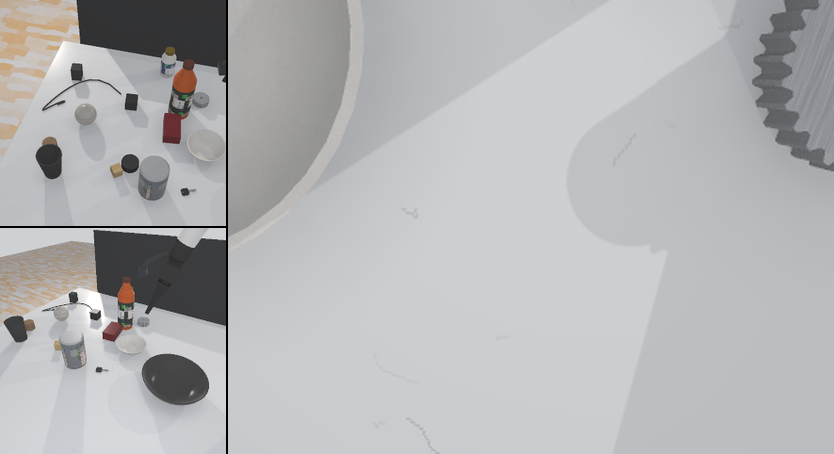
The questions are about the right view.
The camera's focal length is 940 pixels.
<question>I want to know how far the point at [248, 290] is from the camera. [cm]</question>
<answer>24.3 centimetres</answer>
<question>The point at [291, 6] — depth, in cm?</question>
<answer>22.5 centimetres</answer>
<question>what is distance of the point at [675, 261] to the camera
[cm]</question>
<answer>25.4 centimetres</answer>
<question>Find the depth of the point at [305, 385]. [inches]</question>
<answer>9.8 inches</answer>
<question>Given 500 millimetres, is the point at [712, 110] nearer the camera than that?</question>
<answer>Yes</answer>
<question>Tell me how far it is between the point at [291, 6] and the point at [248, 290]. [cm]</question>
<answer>7.4 centimetres</answer>
